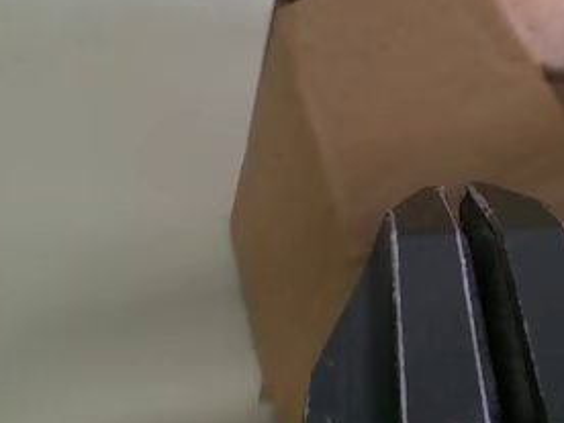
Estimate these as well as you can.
Let me know the depth of the spot at pixel (495, 56). Use cm. Reply in plain English.
I'd estimate 11.7 cm.
Let me know the depth of the spot at pixel (552, 160). Use cm. Reply in plain English.
I'd estimate 10.9 cm.
Let me know the depth of the spot at pixel (421, 70). Use cm. Reply in plain English.
I'd estimate 11.5 cm.
Let me know the depth of the spot at pixel (323, 223). Use cm. Reply in plain English.
I'd estimate 11.1 cm.
